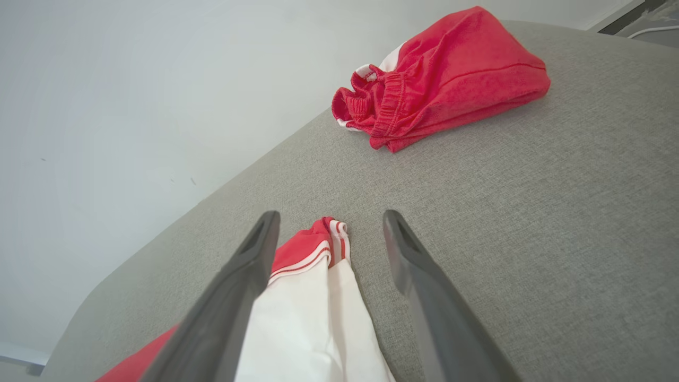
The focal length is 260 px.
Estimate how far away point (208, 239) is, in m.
0.360
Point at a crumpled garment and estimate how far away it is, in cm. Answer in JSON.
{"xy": [451, 80], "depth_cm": 20.3}
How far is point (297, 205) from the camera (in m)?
0.289
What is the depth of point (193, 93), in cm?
49.8
